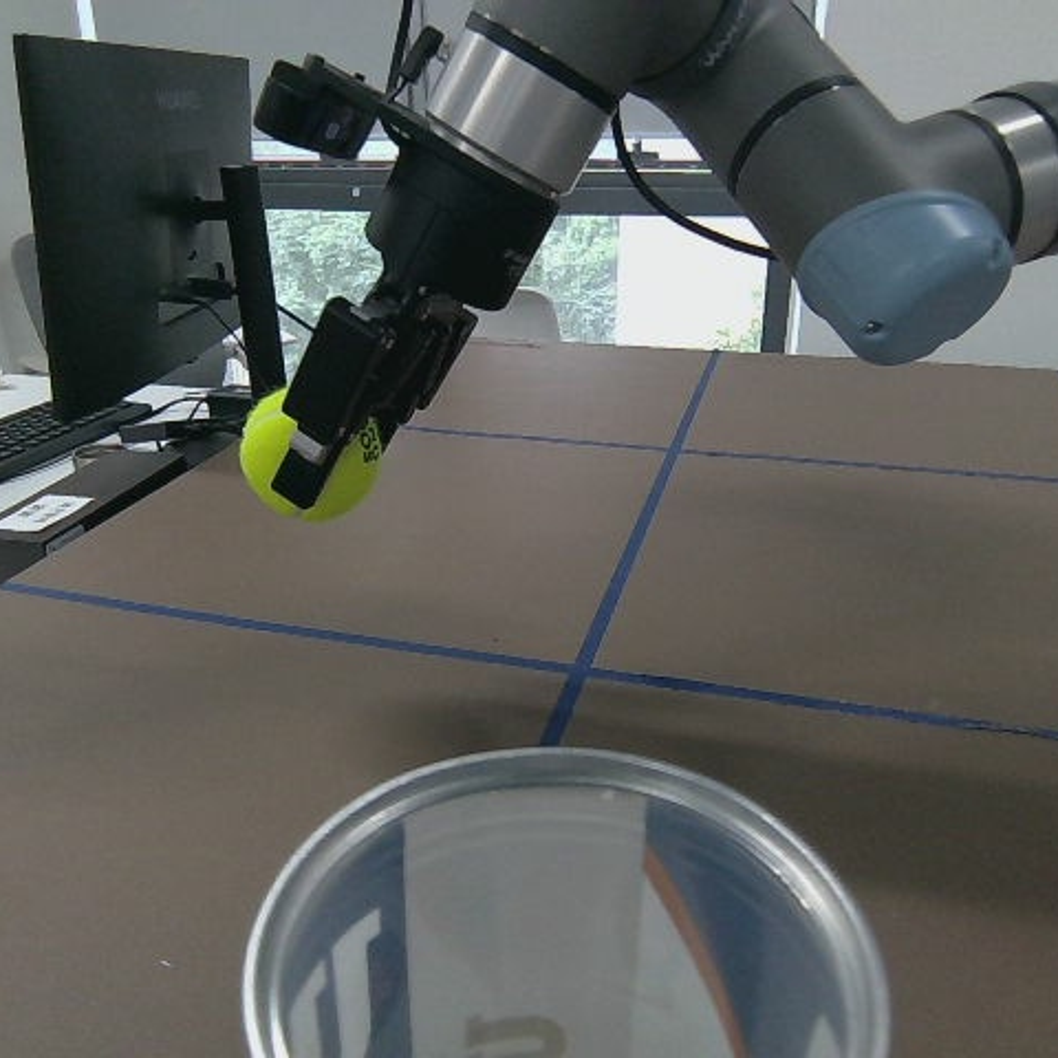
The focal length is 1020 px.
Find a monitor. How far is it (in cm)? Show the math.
Position in the image: (137, 148)
Edge pixels: (130, 48), (166, 376)
Apparent size = √((166 − 130)² + (376 − 48)²) = 330 px
True size ≈ 30.9 cm
Depth = focal length × true size ÷ apparent size = 1020 × 30.9 ÷ 330 = 95.5 cm
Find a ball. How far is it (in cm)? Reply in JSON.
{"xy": [270, 428], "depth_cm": 47.4}
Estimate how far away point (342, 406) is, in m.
0.445
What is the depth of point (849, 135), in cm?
40.8
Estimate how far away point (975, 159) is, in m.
0.409
